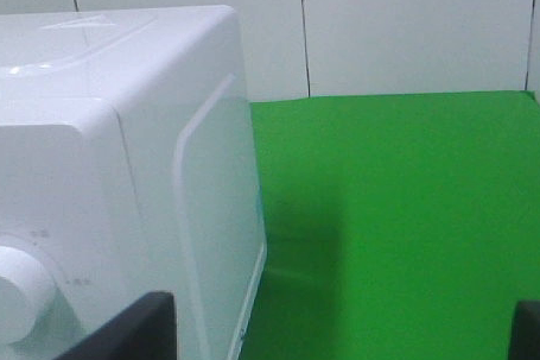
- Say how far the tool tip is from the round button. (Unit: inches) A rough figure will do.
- 7 in
